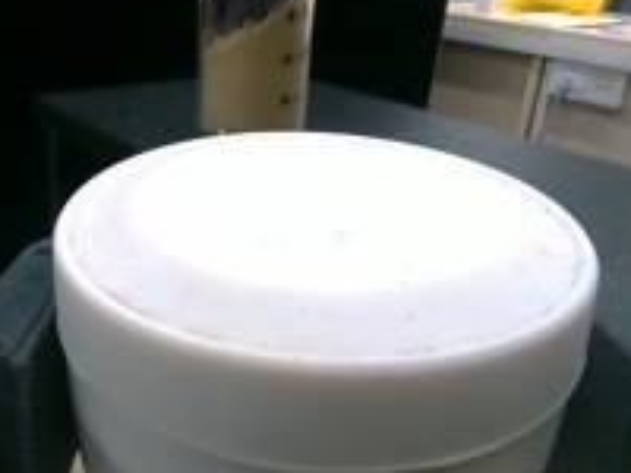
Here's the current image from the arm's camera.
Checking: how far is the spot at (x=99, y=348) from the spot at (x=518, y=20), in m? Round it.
1.79 metres
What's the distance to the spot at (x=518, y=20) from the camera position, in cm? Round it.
170 centimetres
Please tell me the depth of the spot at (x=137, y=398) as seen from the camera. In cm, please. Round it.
6 centimetres
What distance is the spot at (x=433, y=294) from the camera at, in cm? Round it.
6 centimetres
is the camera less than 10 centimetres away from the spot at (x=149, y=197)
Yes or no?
yes
